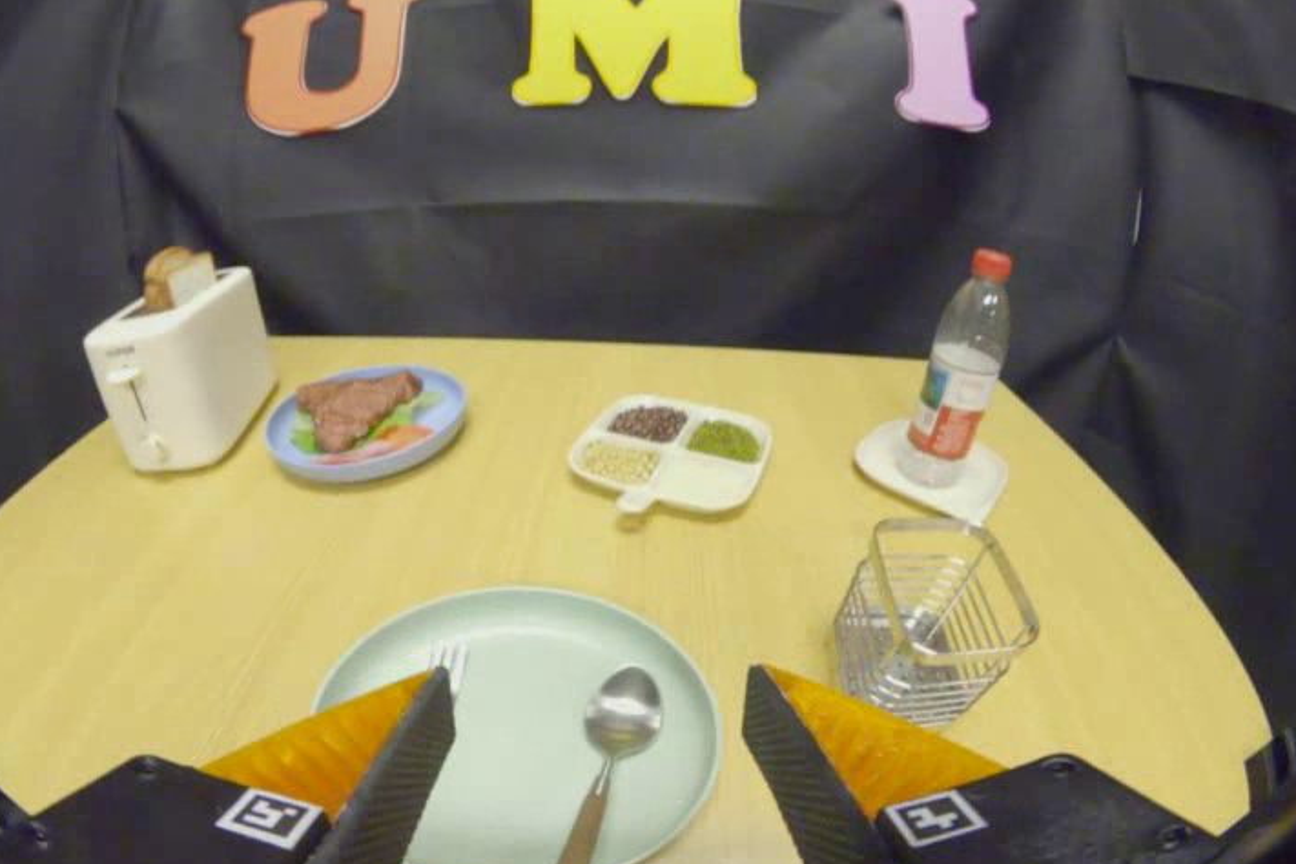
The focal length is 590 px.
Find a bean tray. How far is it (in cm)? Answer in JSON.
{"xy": [638, 458], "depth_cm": 48.4}
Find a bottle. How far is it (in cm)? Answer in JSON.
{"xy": [977, 321], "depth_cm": 39.4}
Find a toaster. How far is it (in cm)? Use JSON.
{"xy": [185, 372], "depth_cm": 39.6}
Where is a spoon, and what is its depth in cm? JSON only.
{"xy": [629, 709], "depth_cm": 26.1}
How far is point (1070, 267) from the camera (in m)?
0.748
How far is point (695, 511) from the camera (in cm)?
42.8
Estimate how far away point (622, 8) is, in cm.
63.9
